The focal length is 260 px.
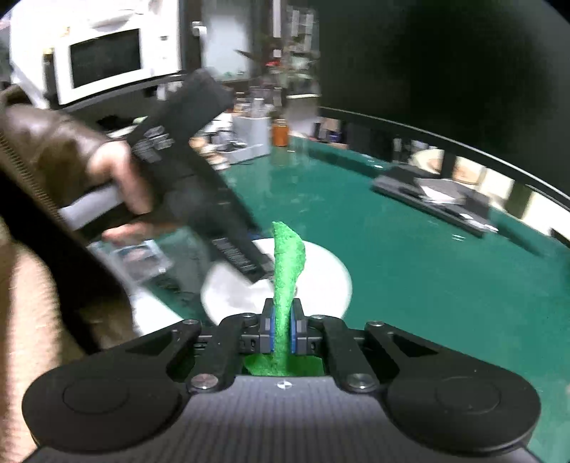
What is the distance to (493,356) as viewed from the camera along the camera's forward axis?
0.177 m

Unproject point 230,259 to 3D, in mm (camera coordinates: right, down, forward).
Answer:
(-33, 12, 170)

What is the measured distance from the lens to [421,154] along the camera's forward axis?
80.8 cm

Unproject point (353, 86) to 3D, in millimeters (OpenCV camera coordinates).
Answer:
(130, -278, 403)

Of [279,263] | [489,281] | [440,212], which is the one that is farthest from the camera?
[440,212]

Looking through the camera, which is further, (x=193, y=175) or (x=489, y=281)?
(x=489, y=281)

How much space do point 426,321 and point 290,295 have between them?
0.171 metres

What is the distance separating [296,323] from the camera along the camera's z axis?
0.350ft

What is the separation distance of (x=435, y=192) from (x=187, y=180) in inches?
16.04

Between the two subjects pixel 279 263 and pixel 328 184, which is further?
pixel 328 184

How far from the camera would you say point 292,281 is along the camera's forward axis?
142mm

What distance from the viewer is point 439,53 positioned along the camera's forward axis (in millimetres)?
265

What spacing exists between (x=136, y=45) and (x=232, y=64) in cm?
67.2

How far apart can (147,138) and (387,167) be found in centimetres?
51.5

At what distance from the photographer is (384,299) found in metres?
0.249

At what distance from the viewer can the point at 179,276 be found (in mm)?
278

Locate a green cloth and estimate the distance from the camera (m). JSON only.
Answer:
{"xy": [287, 264], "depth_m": 0.147}

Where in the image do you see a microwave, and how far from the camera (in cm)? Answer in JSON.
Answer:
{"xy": [107, 61], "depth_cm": 56.6}

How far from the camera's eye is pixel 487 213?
0.359 m

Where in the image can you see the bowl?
[321,281]
